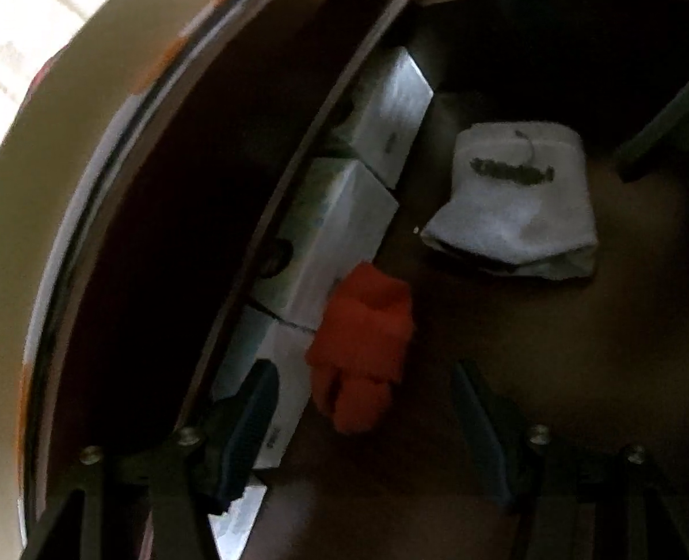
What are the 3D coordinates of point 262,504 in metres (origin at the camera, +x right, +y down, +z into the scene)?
(-0.054, 0.143, 0.188)

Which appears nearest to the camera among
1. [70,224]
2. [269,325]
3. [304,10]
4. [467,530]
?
[70,224]

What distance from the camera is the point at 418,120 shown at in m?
0.22

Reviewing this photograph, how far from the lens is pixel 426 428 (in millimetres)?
150

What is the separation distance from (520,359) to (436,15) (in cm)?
18.9

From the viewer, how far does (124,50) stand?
65 millimetres

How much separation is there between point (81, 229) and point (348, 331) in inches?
3.27

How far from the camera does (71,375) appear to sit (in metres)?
0.07

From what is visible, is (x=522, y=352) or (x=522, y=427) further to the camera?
(x=522, y=352)

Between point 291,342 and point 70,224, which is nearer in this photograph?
point 70,224

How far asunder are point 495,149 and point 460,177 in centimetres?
2.2

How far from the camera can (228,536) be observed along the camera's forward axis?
0.560 feet

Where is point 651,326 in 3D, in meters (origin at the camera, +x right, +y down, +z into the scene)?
(0.124, 0.020, 0.102)

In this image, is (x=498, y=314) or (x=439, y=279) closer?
(x=498, y=314)

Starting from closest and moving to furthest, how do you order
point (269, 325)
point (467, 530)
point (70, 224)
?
point (70, 224) → point (467, 530) → point (269, 325)

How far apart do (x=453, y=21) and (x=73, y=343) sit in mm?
224

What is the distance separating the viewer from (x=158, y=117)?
6.9cm

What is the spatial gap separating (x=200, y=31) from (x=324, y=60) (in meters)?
0.05

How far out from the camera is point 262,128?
95 mm

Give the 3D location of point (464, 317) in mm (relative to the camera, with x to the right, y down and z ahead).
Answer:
(56, 18, 159)

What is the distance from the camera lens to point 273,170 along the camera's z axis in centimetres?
10.5

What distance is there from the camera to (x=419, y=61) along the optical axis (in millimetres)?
201

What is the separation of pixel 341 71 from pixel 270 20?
0.04 meters
